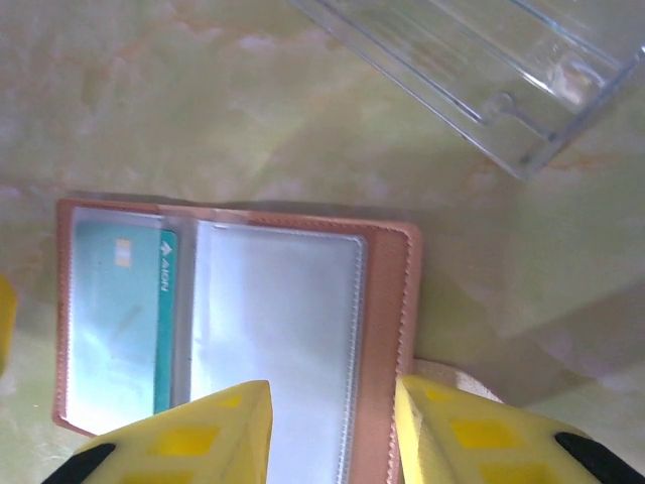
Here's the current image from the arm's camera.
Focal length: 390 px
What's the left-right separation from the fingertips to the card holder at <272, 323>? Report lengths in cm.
Left: 2.0 cm.
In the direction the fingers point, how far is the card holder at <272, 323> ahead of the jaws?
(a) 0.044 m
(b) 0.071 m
a
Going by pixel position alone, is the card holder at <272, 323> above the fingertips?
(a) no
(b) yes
b
